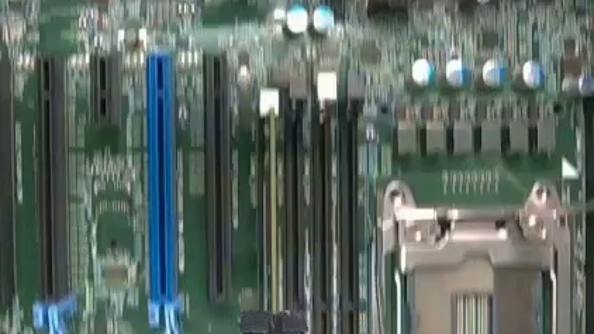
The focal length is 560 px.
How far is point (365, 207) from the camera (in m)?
0.209
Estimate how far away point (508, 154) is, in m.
0.209
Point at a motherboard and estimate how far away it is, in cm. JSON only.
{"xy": [204, 134], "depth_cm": 20.8}
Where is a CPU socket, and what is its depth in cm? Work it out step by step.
Pixel: (483, 275)
Edge pixels: (394, 303), (572, 299)
Size in the image = √((572 - 394)² + (303 - 299)²) = 178 px
Physical size ≈ 6.9 cm
Depth = focal length · physical size / size in the image = 560 · 6.9 / 178 = 21.7 cm
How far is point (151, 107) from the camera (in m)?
0.201
